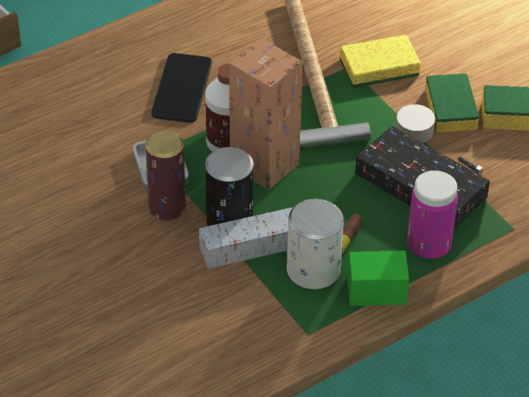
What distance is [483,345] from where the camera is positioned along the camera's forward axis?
11.316ft

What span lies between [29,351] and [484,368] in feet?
4.48

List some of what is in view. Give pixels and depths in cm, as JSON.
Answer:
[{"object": "hammer", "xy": [320, 91], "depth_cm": 259.2}, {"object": "jar", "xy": [432, 214], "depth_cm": 232.4}]

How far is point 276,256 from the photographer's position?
2395mm

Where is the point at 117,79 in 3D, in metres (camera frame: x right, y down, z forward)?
(-0.226, -0.183, 2.644)

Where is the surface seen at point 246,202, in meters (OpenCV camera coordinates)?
(-0.025, 0.005, 2.376)

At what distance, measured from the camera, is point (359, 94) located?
2.62m

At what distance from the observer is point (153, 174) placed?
7.793 feet

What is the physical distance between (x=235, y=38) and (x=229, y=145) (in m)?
0.27

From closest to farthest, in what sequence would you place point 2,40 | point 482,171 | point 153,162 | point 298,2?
point 153,162, point 482,171, point 298,2, point 2,40

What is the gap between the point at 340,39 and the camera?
8.904ft

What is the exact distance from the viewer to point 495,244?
95.15 inches

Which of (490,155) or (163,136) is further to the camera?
(490,155)

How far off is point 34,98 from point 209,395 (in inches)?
24.60

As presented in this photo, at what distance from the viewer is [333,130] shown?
253.3 centimetres

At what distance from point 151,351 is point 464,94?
65.5 cm

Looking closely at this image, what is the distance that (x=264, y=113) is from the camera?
238.0 centimetres

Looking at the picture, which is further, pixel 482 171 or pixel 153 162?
pixel 482 171
